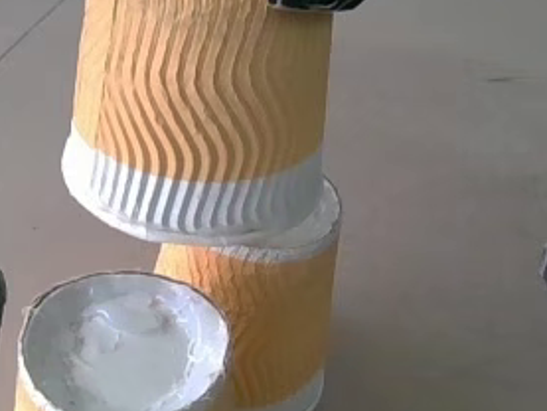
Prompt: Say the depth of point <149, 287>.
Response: Approximately 19.7 centimetres.

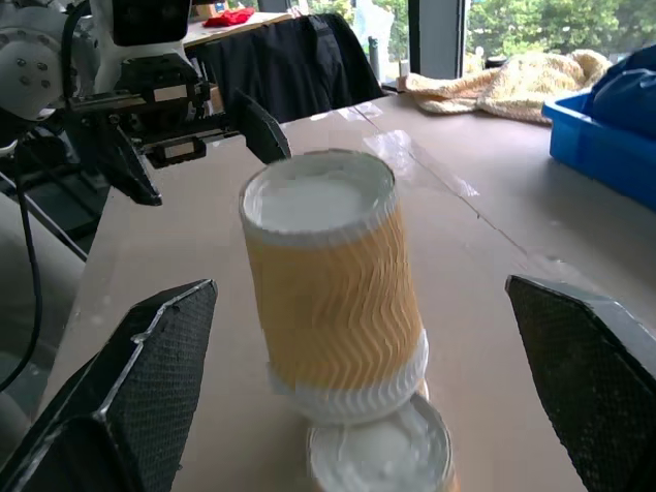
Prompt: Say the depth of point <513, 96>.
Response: Approximately 55.0 centimetres.

